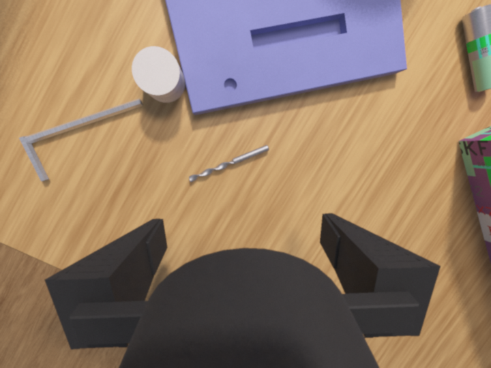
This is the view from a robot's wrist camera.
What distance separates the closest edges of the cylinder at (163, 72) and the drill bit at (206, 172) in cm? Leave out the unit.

5

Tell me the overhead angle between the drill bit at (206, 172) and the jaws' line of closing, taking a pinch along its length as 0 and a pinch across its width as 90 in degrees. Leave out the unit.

20

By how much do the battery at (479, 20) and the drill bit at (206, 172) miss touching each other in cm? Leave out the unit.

15

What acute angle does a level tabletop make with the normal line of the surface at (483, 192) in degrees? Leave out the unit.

0

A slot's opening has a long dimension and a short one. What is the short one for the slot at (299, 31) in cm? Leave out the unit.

1

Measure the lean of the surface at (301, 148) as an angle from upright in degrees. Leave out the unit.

90

